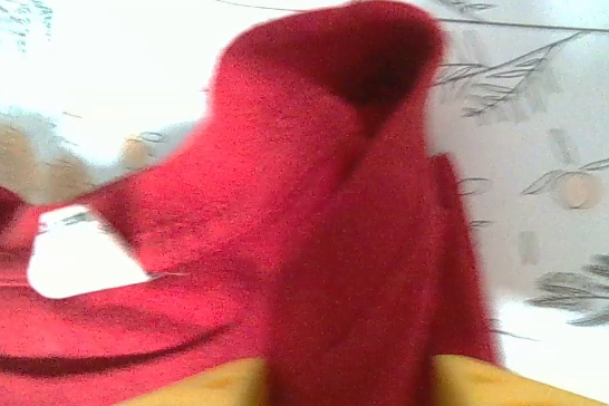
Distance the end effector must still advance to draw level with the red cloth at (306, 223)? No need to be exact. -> 4 centimetres
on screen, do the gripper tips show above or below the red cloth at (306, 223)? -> Below
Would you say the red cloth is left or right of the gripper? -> Left
